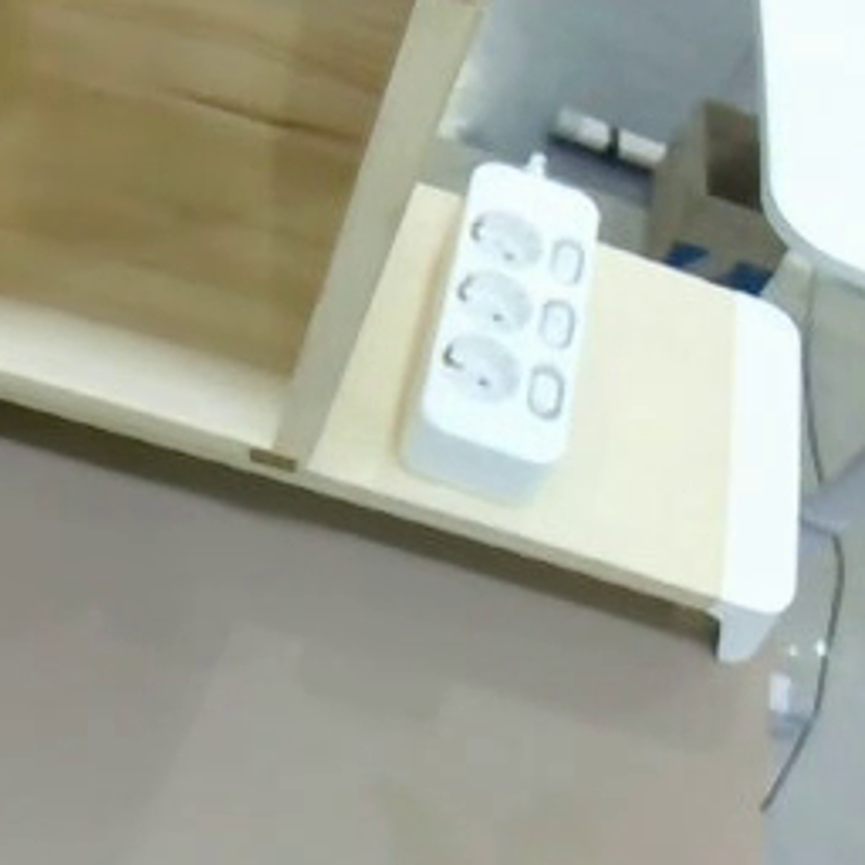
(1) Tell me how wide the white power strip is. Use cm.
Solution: 6.9 centimetres
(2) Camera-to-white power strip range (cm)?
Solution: 53.5 centimetres
